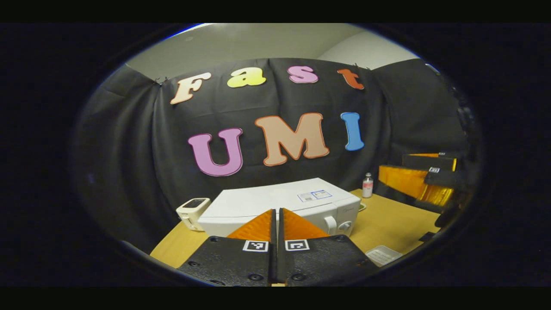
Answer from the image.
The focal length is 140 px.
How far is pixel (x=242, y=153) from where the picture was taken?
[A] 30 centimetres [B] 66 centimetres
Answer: B
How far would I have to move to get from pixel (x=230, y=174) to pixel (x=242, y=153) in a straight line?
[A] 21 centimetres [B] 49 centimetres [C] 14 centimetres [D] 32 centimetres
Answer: C
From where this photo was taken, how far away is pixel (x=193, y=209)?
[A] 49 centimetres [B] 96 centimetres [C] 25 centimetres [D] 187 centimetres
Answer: A
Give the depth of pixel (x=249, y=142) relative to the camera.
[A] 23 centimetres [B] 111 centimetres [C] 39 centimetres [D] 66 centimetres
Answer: D
